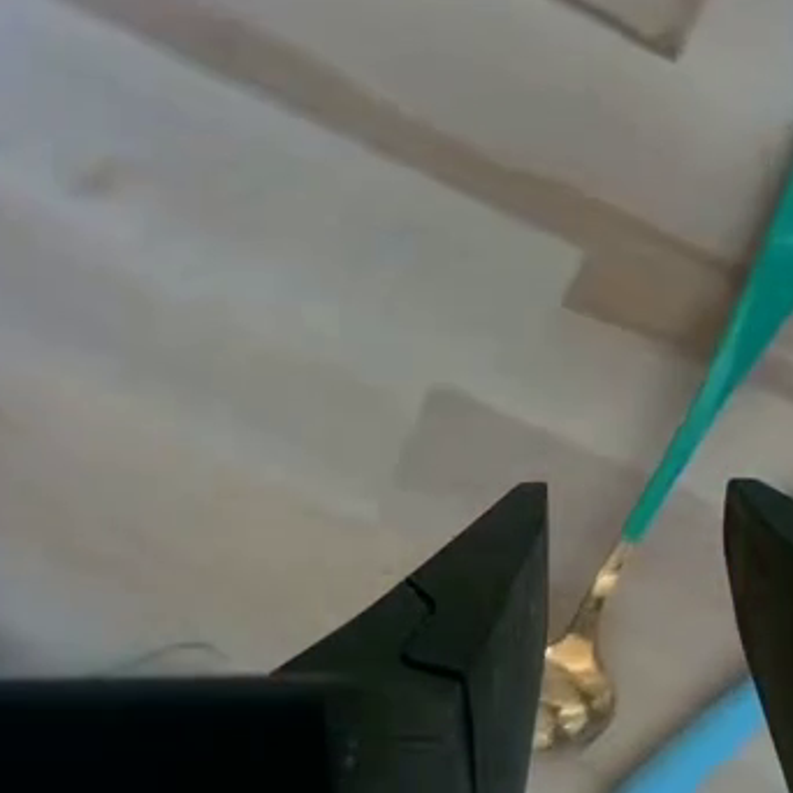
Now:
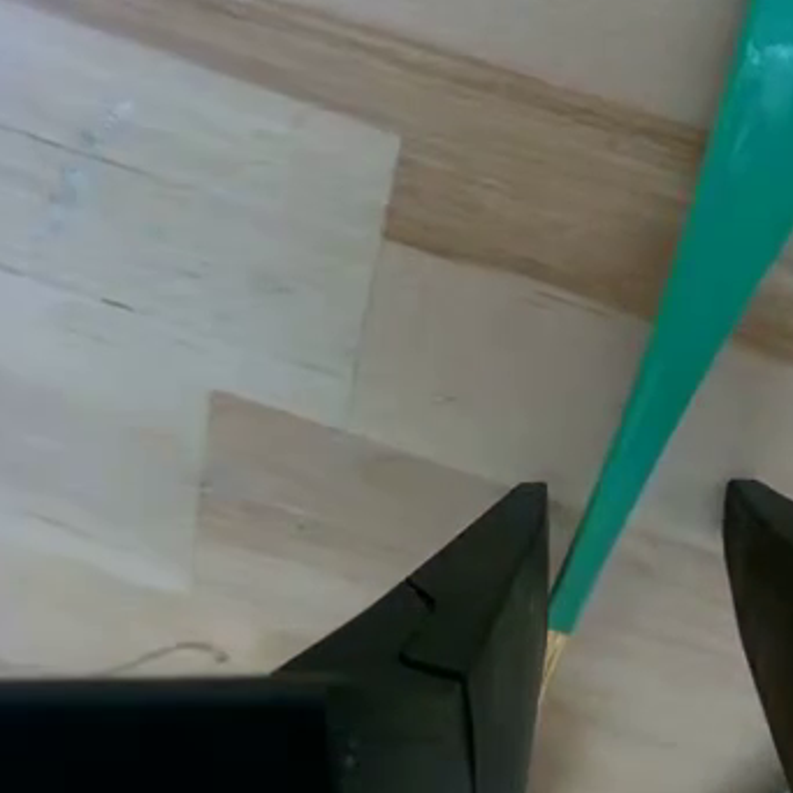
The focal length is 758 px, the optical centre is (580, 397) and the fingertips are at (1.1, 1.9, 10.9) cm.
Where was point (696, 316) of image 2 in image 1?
[727, 361]
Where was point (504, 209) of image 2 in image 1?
[630, 295]
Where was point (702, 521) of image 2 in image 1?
[713, 486]
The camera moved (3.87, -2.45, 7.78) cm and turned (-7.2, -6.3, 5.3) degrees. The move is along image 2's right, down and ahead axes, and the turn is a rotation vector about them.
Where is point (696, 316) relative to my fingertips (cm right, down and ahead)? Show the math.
Same point in image 1: (727, 361)
Lens distortion: small
Without the rotation = (727, 361) rotated by (7.2, 6.3, -5.3) degrees = (810, 244)
Disparity in x = 810 − 696 = 114 px
Pixels from centre = 810 − 580 = 230 px
Depth = (focal length × move right − pixels from centre × move ahead) / disparity = (758 × 3.87 − 230 × 7.78) / 114 = (2933.46 − 1789.4) / 114 = 1144.06 / 114 = 10.0 cm
Right of the camera = (x − centre x) × depth / focal length = (696 − 580) × 10.0 / 758 = 1.5 cm
Down from the camera = (y − centre y) × depth / focal length = (316 − 397) × 10.0 / 758 = -1.1 cm
Offset = (right, down, depth) − fingertips = (1.5, -1.1, 10.0) − (1.1, 1.9, 10.9) = (0.4, -3.0, -0.9) cm
Between the fingers? no
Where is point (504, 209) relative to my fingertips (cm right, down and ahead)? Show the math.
Same point in image 1: (630, 295)
Lens distortion: small
Without the rotation = (630, 295) rotated by (7.2, 6.3, -5.3) degrees = (702, 186)
Disparity in x = 702 − 504 = 198 px
Pixels from centre = 702 − 580 = 122 px
Depth = (focal length × move right − pixels from centre × move ahead) / disparity = (758 × 3.87 − 122 × 7.78) / 198 = (2933.46 − 949.16) / 198 = 1984.3 / 198 = 10.0 cm
Right of the camera = (x − centre x) × depth / focal length = (504 − 580) × 10.0 / 758 = -1.0 cm
Down from the camera = (y − centre y) × depth / focal length = (209 − 397) × 10.0 / 758 = -2.5 cm
Offset = (right, down, depth) − fingertips = (-1.0, -2.5, 10.0) − (1.1, 1.9, 10.9) = (-2.1, -4.4, -0.9) cm
Between the fingers? no
